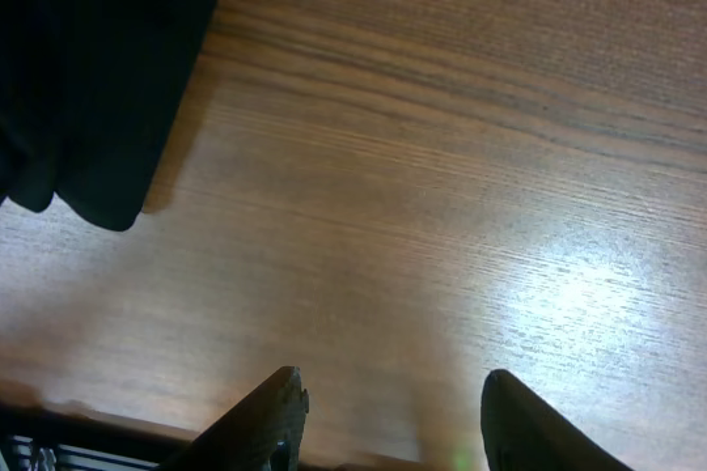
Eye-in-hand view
Determine, in the wrist camera frame, whether the TCP must shift up or down to point straight at the garment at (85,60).
Up
What's the horizontal offset of the garment from the tool tip in this view (m)?
0.155 m left
How far ahead of the fingertips is the garment, measured along the gripper's pointing direction (m)?
0.156 m
